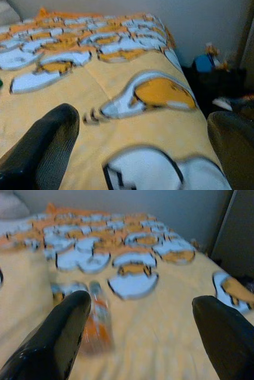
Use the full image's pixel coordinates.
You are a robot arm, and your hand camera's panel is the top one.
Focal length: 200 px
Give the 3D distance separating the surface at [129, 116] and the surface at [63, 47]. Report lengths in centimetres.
43.7

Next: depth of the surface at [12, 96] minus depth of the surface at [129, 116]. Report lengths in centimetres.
6.9

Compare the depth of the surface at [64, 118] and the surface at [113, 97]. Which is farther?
surface at [113, 97]

